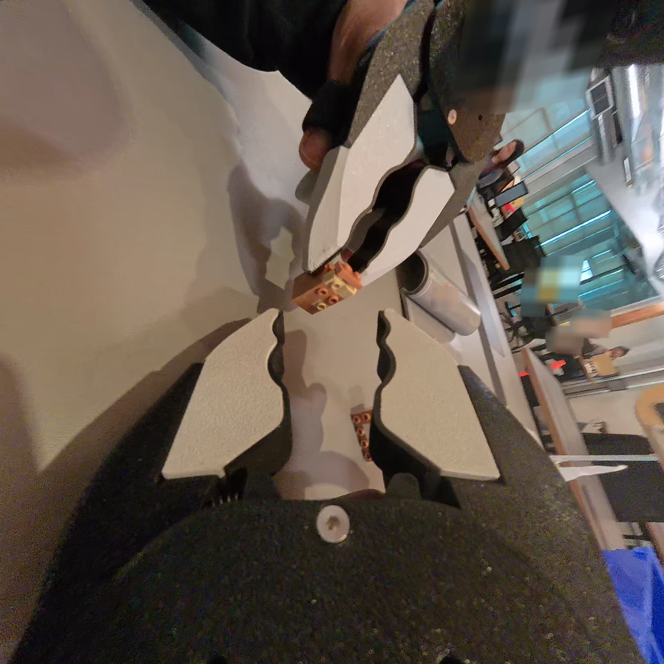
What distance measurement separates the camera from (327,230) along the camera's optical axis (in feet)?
0.427

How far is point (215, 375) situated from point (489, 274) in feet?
10.769

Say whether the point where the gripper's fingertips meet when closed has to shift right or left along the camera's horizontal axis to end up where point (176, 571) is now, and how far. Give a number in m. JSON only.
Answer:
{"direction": "left", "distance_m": 0.024}

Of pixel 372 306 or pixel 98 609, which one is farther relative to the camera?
pixel 372 306

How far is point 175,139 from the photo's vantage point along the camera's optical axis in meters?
0.170

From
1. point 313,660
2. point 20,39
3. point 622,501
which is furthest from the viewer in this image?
point 622,501

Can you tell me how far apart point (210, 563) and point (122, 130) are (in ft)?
0.650

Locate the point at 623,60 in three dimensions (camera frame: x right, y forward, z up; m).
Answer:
(0.114, 0.109, 0.106)

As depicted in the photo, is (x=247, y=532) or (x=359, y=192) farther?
(x=359, y=192)

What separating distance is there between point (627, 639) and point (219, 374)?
9.7 centimetres

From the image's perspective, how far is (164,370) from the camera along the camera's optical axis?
0.392 ft

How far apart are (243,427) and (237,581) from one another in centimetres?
3.2

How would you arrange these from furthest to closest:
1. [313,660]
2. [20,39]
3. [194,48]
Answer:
1. [194,48]
2. [20,39]
3. [313,660]

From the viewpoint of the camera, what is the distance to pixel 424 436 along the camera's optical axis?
0.070 m

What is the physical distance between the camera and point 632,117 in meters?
4.192

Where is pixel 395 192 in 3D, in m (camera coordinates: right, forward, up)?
(0.036, 0.156, 0.078)

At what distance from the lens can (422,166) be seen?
5.84 inches

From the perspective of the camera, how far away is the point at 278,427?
71 mm

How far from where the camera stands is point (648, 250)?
16.227 ft

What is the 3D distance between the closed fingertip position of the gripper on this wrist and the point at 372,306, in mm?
128

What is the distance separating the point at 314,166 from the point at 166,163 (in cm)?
8.8

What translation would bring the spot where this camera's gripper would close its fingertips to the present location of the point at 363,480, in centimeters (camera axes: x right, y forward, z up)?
(2.0, 3.3, -10.4)

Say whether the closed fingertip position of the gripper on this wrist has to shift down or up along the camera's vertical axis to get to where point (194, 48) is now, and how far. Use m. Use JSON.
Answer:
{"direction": "up", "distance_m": 0.211}

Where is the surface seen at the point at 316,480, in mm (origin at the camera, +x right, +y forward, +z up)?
(-8, 153, -82)

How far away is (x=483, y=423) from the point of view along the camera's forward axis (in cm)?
7.3

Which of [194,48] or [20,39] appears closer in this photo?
[20,39]

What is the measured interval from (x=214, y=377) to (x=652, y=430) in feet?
1.941
